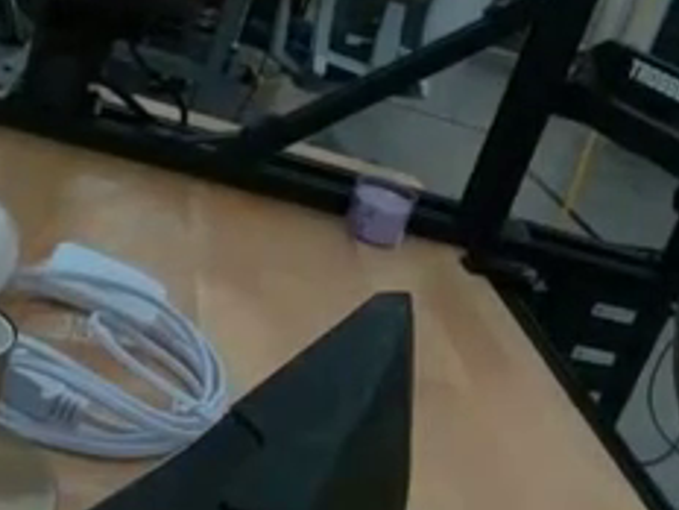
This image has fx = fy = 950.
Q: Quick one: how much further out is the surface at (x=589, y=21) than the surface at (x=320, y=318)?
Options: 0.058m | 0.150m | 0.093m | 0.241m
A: 0.150m
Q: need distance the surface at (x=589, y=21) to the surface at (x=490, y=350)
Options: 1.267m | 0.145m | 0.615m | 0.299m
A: 0.299m
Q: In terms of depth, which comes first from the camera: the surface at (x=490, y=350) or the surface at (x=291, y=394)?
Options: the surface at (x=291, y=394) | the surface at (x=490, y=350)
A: the surface at (x=291, y=394)
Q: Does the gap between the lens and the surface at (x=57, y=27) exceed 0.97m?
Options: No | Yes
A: No
